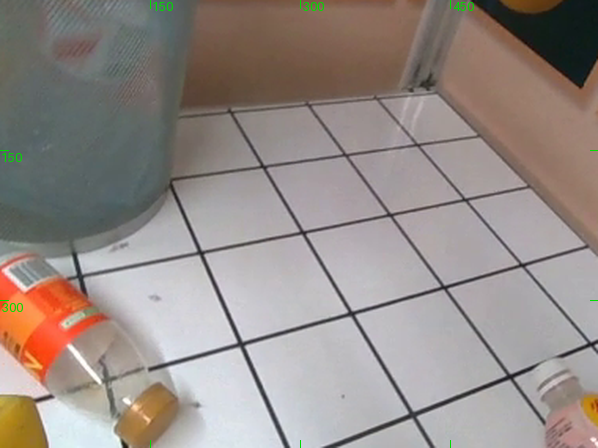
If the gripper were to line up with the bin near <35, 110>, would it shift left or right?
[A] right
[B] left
B
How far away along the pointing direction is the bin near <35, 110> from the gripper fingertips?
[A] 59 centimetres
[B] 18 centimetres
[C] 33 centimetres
C
